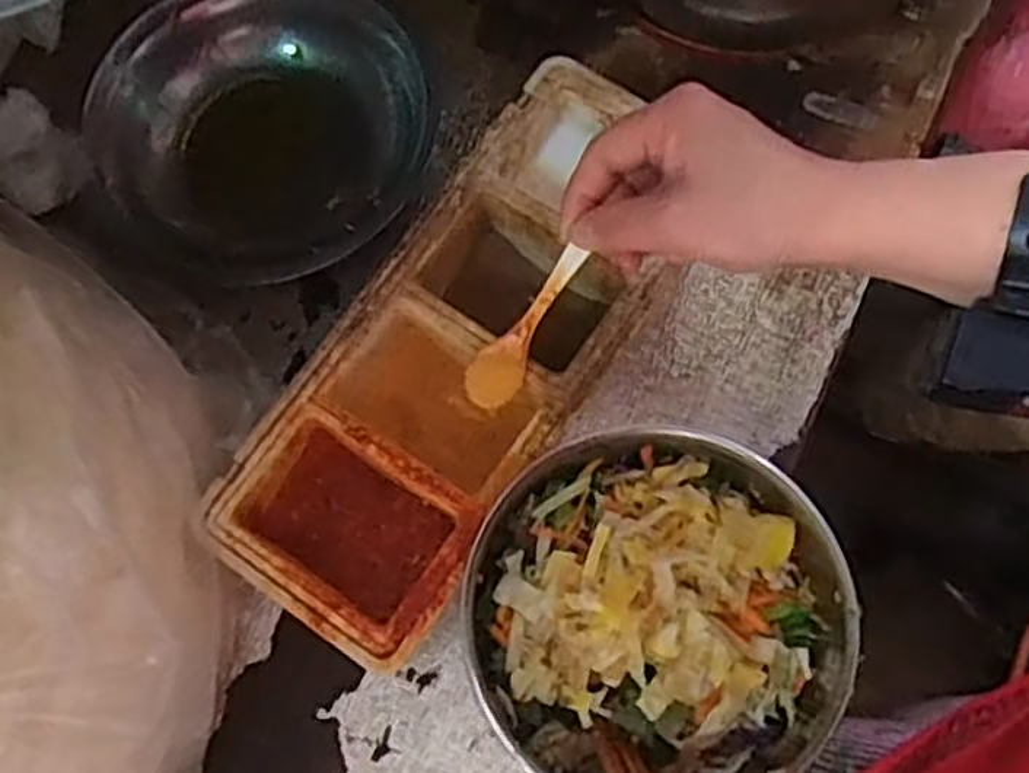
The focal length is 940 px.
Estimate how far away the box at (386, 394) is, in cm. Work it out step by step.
Endpoints: (641, 100), (285, 611)
Actual span ≈ 32.3 cm
Span in pixels = √((641 - 285)² + (611 - 100)²) = 623 px
Depth = focal length · actual span / span in pixels = 940 · 32.3 / 623 = 48.7 cm
